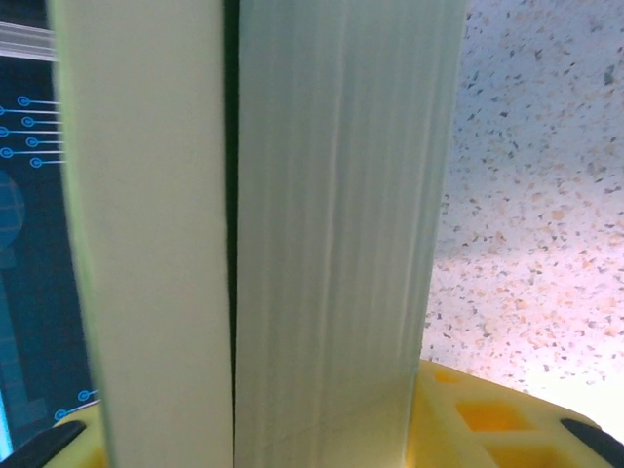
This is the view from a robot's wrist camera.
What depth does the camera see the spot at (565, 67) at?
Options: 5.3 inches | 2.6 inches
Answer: 5.3 inches
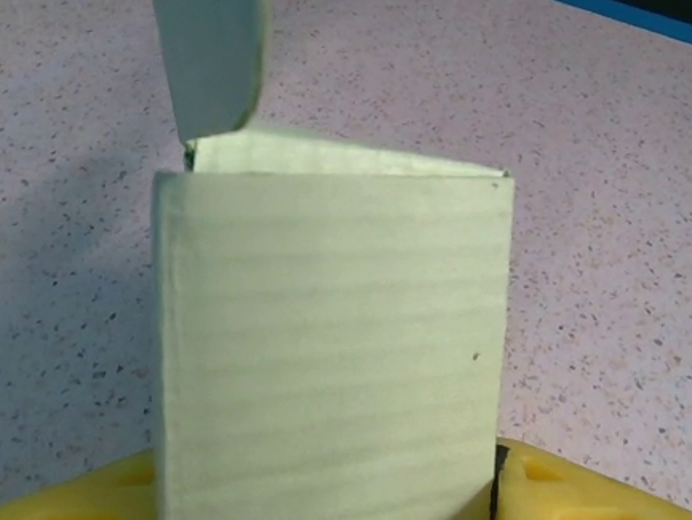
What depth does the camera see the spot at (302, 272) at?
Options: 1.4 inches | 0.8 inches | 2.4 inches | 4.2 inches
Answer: 2.4 inches
